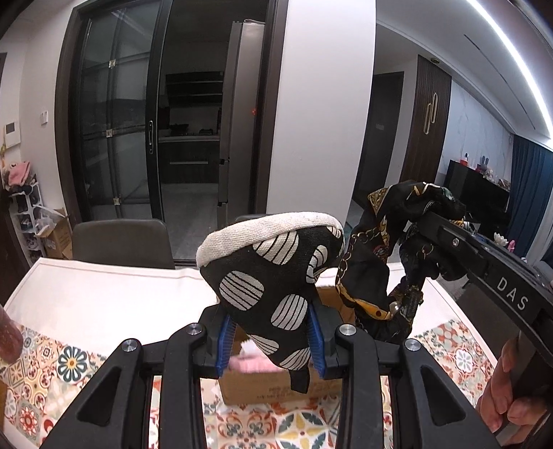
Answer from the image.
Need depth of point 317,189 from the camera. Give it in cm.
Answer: 142.8 centimeters.
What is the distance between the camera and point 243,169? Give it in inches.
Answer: 58.1 inches.
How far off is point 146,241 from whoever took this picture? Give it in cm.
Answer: 56.5 centimeters.
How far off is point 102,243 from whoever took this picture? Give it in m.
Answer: 0.525 meters.
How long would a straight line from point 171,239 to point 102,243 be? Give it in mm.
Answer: 1485 millimeters.
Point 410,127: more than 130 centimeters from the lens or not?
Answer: Yes.
